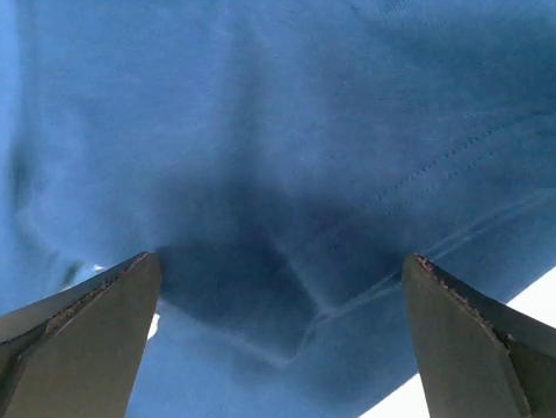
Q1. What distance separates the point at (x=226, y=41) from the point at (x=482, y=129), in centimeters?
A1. 8.5 cm

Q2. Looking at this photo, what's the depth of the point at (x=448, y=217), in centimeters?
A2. 14.6 cm

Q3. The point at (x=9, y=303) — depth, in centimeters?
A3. 17.3 cm

